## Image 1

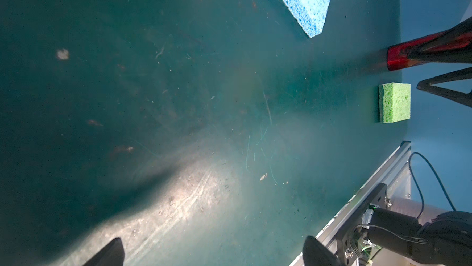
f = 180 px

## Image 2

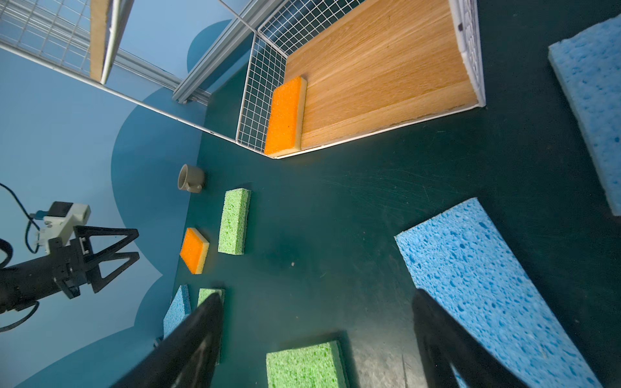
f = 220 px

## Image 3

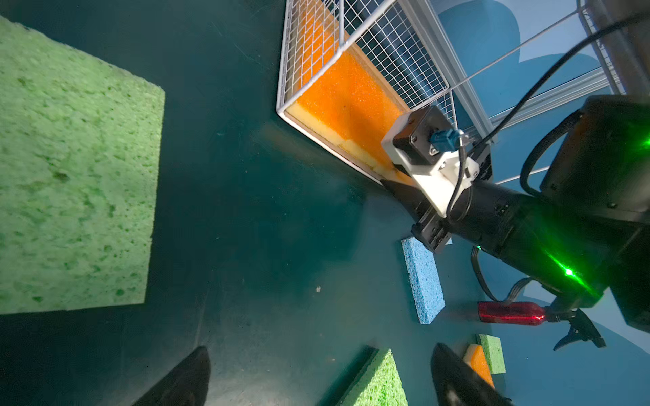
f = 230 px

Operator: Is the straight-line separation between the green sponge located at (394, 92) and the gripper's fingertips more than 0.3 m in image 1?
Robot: Yes.
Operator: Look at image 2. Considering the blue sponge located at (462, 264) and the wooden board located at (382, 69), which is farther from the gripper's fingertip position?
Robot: wooden board
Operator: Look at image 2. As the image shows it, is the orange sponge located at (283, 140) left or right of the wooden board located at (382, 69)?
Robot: left
